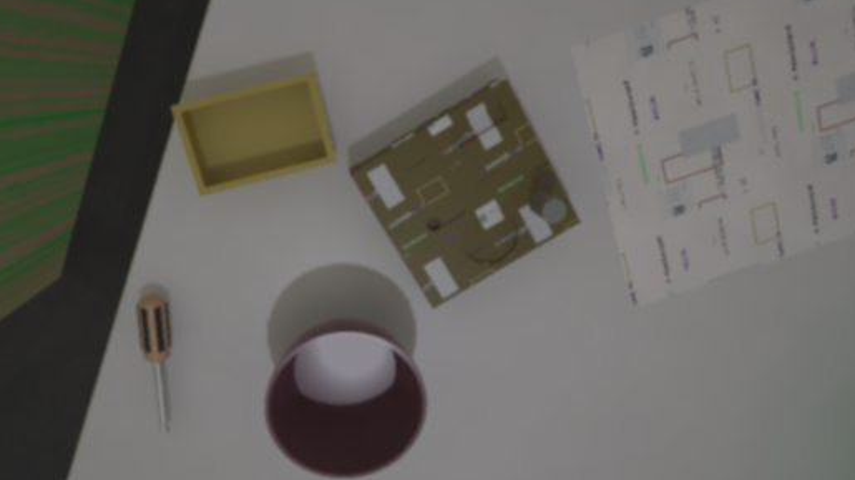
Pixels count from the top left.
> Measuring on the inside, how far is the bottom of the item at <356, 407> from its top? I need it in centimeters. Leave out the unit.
5.9
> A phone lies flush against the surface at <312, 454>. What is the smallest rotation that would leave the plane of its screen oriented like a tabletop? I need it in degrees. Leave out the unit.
84
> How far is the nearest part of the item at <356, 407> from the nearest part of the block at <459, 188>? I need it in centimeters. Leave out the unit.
3.3
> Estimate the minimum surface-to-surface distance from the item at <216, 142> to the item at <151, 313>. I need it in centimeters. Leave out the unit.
8.5
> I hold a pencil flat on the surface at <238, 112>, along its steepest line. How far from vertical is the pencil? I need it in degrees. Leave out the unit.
90
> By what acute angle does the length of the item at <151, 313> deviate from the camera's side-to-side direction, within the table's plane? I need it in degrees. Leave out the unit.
89
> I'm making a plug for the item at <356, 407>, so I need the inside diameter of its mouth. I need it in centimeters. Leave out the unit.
10.7
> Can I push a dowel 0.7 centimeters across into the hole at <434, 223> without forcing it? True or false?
True
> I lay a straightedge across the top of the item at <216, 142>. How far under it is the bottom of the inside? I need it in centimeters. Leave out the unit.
2.1
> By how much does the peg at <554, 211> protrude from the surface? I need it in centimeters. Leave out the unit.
3.0
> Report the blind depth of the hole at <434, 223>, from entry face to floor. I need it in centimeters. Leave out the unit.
0.5
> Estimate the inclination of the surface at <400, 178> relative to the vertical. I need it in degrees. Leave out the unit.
90
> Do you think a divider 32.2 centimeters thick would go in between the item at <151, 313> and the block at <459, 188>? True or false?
False
